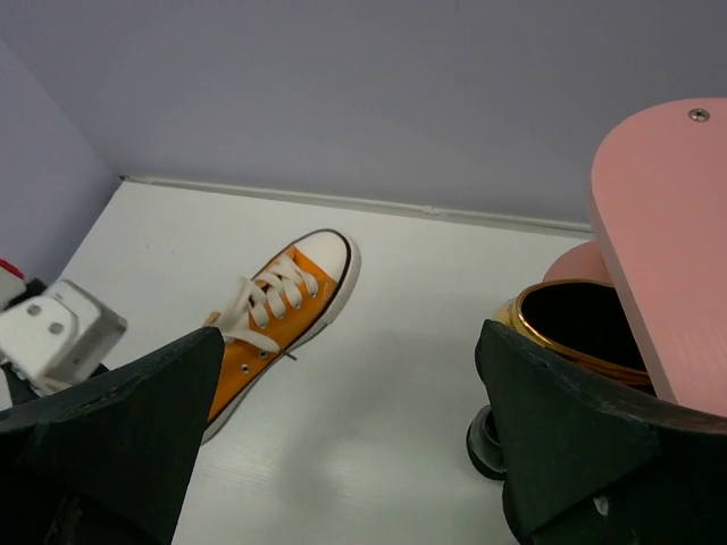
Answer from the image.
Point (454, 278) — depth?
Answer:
Approximately 66.3 centimetres
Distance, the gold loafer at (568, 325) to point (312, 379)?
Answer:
Approximately 37.7 centimetres
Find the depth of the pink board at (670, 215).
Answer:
Approximately 25.9 centimetres
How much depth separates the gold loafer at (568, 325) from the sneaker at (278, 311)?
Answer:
Approximately 7.4 centimetres
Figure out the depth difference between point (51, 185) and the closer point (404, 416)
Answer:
Approximately 19.0 centimetres
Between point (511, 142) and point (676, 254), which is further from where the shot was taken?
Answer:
Point (511, 142)
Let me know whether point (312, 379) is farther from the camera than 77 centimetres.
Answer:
No
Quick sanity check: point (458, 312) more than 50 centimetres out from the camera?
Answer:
Yes
